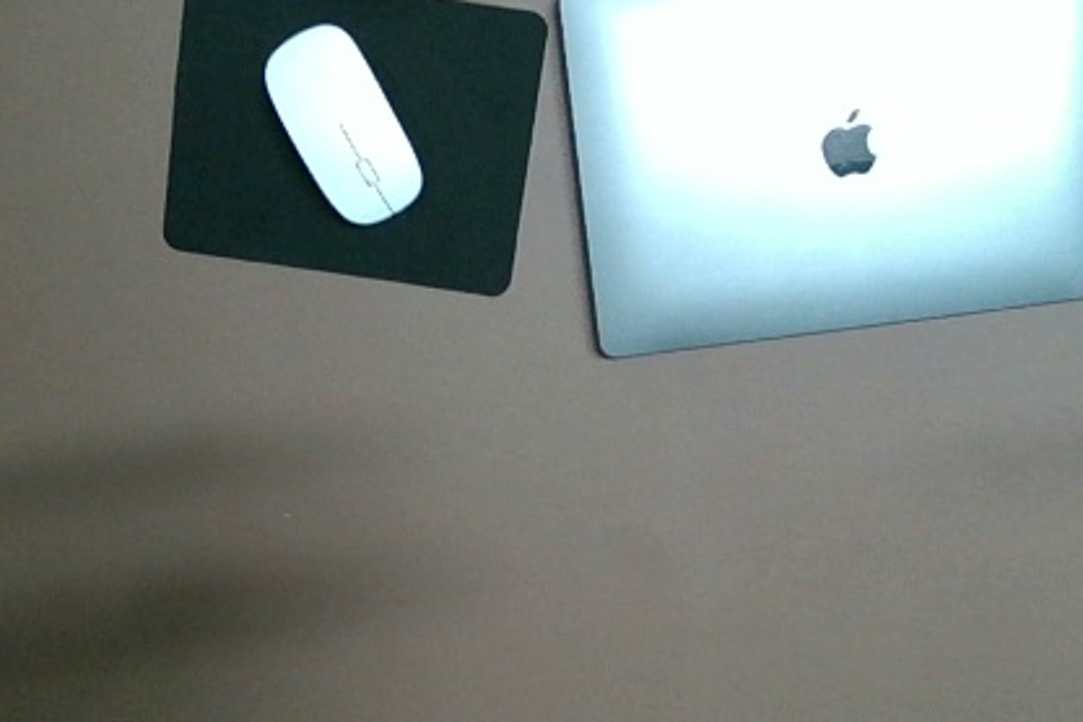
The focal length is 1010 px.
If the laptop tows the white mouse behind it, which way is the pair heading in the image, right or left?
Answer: Right.
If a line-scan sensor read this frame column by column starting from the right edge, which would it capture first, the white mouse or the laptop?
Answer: The laptop.
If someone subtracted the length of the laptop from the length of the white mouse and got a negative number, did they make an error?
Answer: No.
